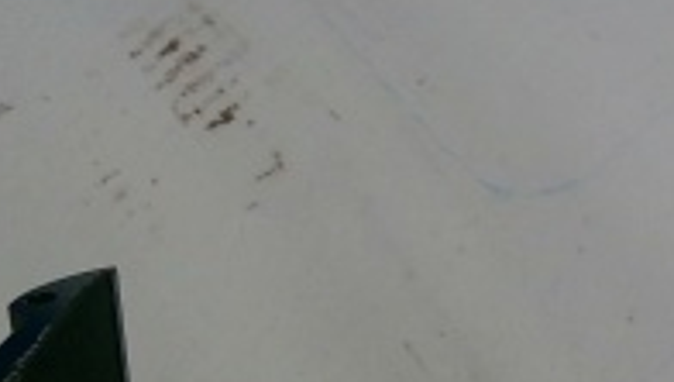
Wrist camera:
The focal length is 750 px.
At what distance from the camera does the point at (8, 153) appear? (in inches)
Somewhere near 13.1 inches.
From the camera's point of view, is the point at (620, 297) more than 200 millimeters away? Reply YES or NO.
YES
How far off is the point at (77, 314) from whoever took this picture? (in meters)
That's 0.086 meters.
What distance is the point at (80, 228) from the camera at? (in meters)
The point at (80, 228) sits about 0.313 meters away.
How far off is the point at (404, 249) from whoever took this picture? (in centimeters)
About 29.3 centimeters.
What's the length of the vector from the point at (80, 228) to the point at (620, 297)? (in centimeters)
Just about 21.7 centimeters.
